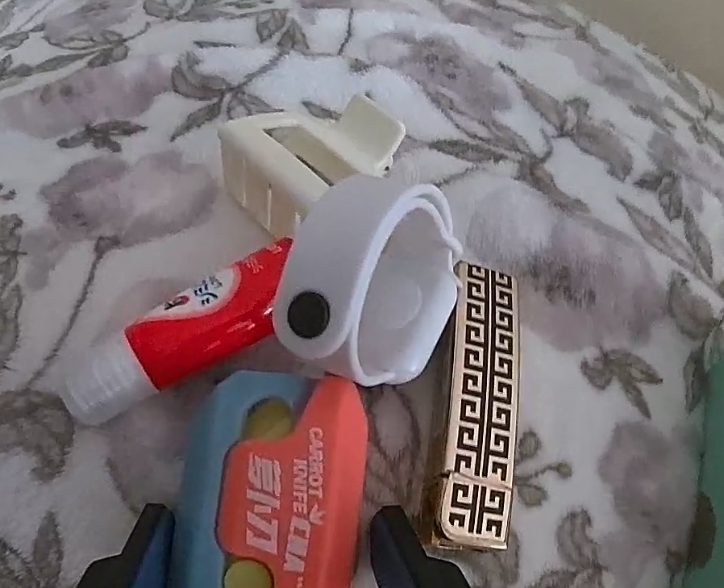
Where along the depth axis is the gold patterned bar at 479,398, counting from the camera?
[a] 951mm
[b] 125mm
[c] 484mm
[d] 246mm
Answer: [b]
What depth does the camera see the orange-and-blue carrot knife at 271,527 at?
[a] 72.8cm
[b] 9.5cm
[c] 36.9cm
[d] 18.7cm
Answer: [b]
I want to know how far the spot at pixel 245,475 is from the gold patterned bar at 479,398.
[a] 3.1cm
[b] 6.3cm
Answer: [b]
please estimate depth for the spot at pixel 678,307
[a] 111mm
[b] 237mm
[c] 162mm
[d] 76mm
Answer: [c]
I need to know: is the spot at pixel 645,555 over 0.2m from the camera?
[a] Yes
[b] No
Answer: [b]
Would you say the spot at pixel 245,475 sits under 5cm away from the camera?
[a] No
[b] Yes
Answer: [a]
